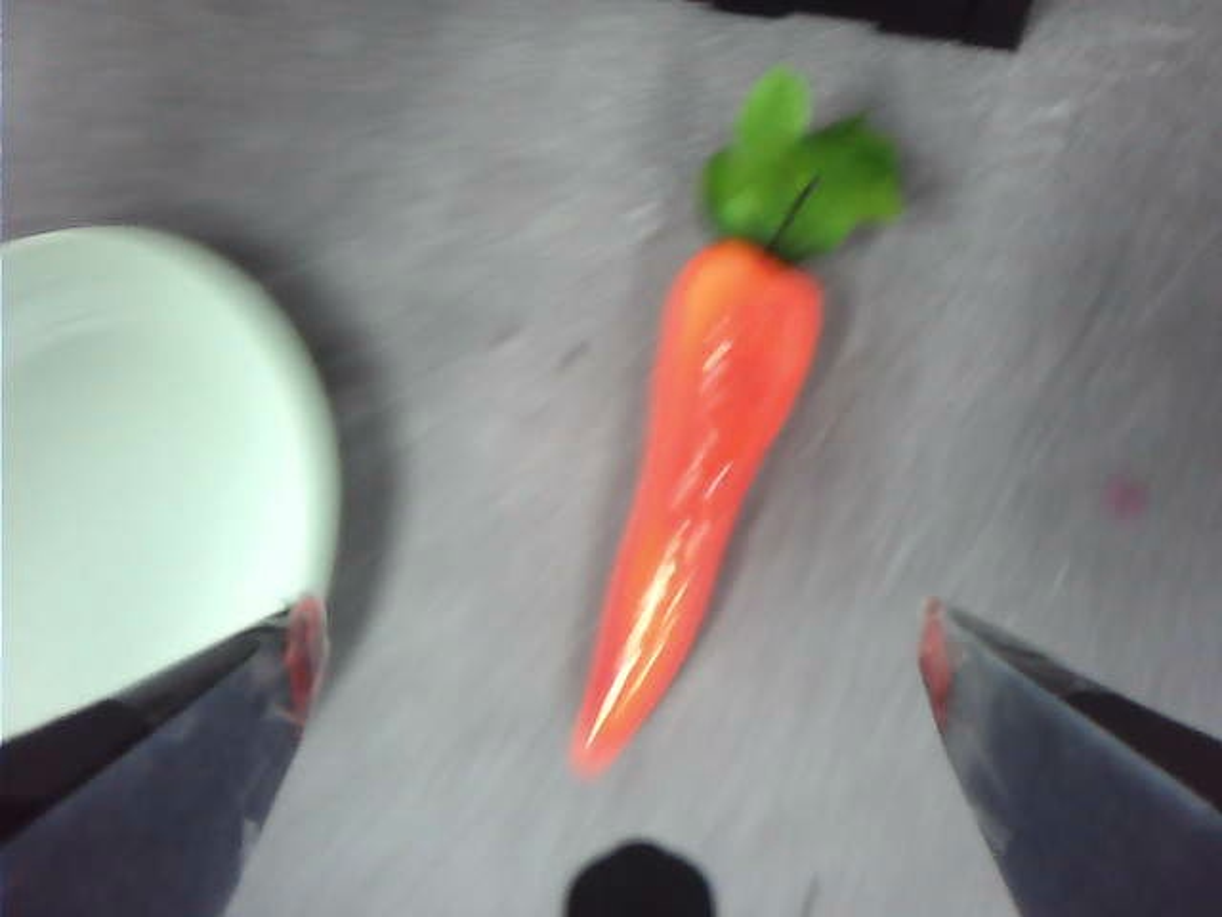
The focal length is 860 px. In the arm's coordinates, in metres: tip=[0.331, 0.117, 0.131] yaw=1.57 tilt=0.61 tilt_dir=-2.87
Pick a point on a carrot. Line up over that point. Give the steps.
Carrot: at (697, 461)
Going straight down, the gripper lands at: (692, 631)
Gap right in the picture ~ 0.003 m
Gap up in the picture ~ 0.043 m
Picture right, in the arm's axes = (cos(yaw), sin(yaw)) = (cos(1.57), sin(1.57)) = (0.001, 1.000)
Picture up, in the arm's axes = (-sin(yaw), cos(yaw)) = (-1.000, 0.001)
Move = gap right * picture right + gap up * picture up = 0.003 * (0.001, 1.000) + 0.043 * (-1.000, 0.001) = (-0.043, 0.003) m
Goal = tip + move = (0.331, 0.117) + (-0.043, 0.003) = (0.288, 0.120) m
Length of the move = sqrt((-0.043)**2 + 0.003**2) = 0.043 m
Lined up before moving (within 0.02 m)? 0.043 >= 0.02, so no
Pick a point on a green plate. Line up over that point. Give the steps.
Green plate: at (134, 461)
Going straight down, the gripper lands at: (692, 631)
Gap right in the picture ~ -0.186 m
Gap up in the picture ~ 0.054 m
Picture right, in the arm's axes = (cos(yaw), sin(yaw)) = (cos(1.57), sin(1.57)) = (0.001, 1.000)
Picture up, in the arm's axes = (-sin(yaw), cos(yaw)) = (-1.000, 0.001)
Move = gap right * picture right + gap up * picture up = -0.186 * (0.001, 1.000) + 0.054 * (-1.000, 0.001) = (-0.054, -0.186) m
Goal = tip + move = (0.331, 0.117) + (-0.054, -0.186) = (0.277, -0.069) m
Length of the move = sqrt((-0.054)**2 + (-0.186)**2) = 0.194 m
Lined up before moving (within 0.02 m)? 0.194 >= 0.02, so no
